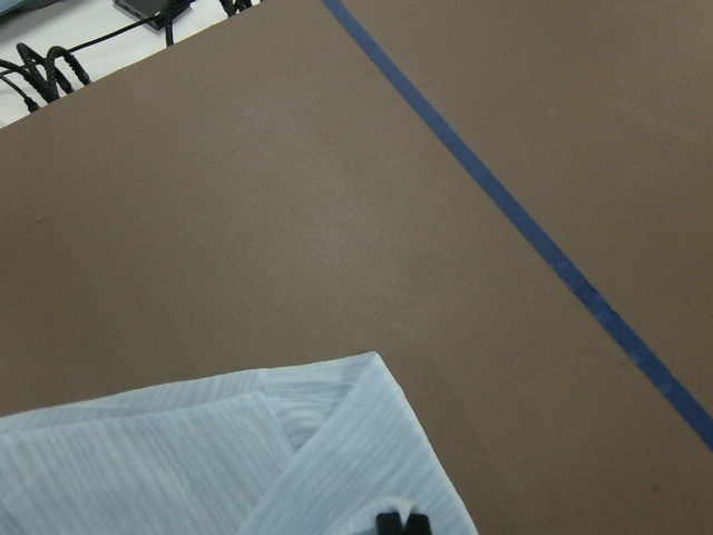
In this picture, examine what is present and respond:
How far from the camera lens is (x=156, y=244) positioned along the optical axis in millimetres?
273

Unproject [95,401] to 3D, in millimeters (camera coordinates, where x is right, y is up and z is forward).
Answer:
(-121, -63, 238)

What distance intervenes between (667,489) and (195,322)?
0.715 ft

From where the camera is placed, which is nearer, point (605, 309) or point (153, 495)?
point (153, 495)

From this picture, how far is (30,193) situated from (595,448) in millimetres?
319

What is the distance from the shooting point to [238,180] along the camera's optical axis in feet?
0.942

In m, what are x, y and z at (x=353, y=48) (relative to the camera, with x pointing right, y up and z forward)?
(-0.003, 0.137, 0.324)

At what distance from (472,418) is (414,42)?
229 millimetres

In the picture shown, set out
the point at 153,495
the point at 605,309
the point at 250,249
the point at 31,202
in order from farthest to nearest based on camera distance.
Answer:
the point at 31,202 → the point at 250,249 → the point at 605,309 → the point at 153,495

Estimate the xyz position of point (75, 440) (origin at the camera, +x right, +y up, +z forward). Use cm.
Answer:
(-12.7, -7.8, 23.0)

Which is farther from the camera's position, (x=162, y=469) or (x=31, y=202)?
(x=31, y=202)

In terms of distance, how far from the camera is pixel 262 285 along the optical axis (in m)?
0.258

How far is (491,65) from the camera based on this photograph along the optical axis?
0.309 metres

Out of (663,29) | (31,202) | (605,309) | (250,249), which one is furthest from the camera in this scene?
(663,29)

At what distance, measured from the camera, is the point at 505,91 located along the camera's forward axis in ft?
0.984

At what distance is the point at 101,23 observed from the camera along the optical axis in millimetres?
494

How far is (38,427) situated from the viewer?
234 mm

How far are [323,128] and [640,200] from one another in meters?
0.174

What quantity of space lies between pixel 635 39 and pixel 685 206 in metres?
0.118

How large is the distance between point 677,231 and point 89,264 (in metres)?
0.300

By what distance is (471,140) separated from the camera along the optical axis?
28.7 cm

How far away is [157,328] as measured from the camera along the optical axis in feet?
0.827

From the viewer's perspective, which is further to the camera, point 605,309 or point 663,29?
point 663,29
